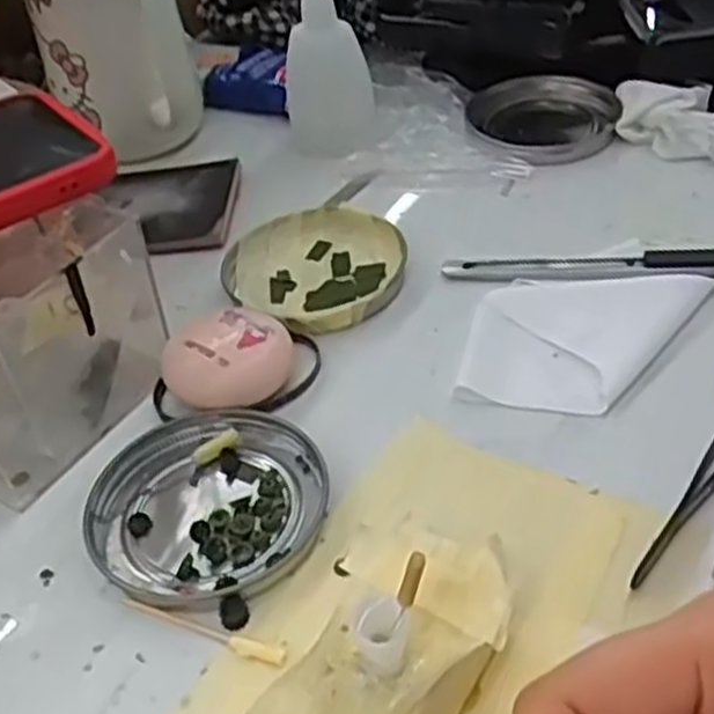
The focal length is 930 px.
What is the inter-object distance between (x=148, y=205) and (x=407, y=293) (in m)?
0.147

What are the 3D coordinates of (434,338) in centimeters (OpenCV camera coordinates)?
(3.1, -0.7, 37.0)

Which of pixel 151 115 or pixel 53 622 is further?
pixel 151 115

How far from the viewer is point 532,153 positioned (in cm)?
45.4

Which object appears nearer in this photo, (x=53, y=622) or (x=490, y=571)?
(x=490, y=571)

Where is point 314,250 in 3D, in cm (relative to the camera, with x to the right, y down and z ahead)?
(-1.9, -4.8, 42.4)

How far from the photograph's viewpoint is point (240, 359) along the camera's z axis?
34.0 cm

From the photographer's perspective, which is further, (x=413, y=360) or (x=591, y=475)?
(x=413, y=360)

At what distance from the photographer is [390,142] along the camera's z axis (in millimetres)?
482

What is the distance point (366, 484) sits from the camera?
31.5cm

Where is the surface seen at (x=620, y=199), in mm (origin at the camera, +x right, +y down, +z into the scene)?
(123, -73, 431)

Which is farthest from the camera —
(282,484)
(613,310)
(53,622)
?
(613,310)

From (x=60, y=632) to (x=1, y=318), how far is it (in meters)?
0.099

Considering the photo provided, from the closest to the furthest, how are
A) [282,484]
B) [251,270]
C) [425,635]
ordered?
[425,635]
[282,484]
[251,270]

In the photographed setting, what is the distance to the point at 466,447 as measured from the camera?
325 millimetres

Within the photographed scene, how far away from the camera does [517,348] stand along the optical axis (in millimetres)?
355

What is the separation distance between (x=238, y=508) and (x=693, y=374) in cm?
17.0

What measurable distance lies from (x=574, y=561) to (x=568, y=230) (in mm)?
177

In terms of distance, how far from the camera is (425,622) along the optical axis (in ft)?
0.782

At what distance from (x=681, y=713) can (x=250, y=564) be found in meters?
0.161

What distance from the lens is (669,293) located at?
0.366m

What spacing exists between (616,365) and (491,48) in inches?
9.44

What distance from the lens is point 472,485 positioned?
310mm
